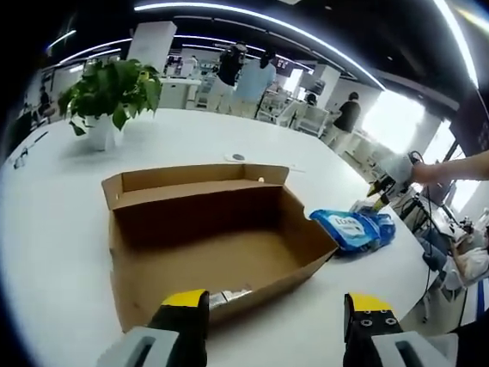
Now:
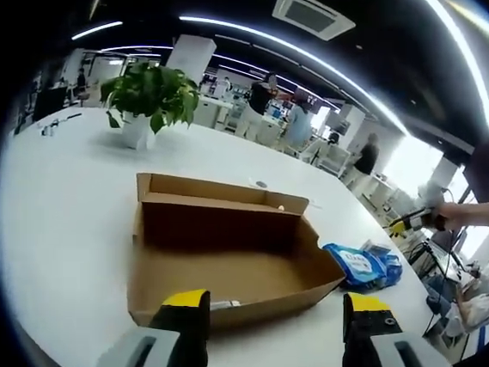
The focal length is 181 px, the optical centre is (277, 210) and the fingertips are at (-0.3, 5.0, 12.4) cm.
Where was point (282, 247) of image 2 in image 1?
[267, 221]
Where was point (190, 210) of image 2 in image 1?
[166, 204]
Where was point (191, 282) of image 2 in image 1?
[178, 278]
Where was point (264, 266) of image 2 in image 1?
[252, 247]
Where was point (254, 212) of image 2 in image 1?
[233, 191]
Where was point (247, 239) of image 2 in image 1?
[229, 220]
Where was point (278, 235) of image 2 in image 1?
[262, 209]
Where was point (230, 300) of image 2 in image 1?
[221, 291]
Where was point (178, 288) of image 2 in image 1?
[167, 287]
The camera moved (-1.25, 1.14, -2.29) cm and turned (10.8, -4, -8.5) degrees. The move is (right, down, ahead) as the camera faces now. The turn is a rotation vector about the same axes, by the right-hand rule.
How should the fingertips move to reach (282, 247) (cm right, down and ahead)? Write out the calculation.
In image 1: (267, 221)
Lens distortion: small
Without the rotation = (267, 221) rotated by (-10.8, 4, 8.5) degrees = (275, 255)
Parallax in y = 255 - 247 = 8 px, too small to triangulate
Depth ≈ 37.8 cm
Right of the camera = (x - centre x) × depth / focal length = (282 - 277) × 37.8 / 181 = 1.0 cm
Down from the camera = (y - centre y) × depth / focal length = (247 - 210) × 37.8 / 181 = 7.7 cm
Offset = (right, down, depth) - fingertips = (1.0, 7.7, 37.8) - (-0.3, 5.0, 12.4) = (1.3, 2.7, 25.4) cm
Between the fingers? no
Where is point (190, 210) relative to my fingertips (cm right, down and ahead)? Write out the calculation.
In image 1: (166, 204)
Lens distortion: too large to triangulate
Depth ≈ 24.0 cm
Right of the camera ≈ -12.5 cm
Down from the camera ≈ 0.0 cm
Offset = (right, down, depth) - fingertips = (-12.5, 0.0, 24.0) - (-0.3, 5.0, 12.4) = (-12.2, -5.0, 11.6) cm
Between the fingers? no
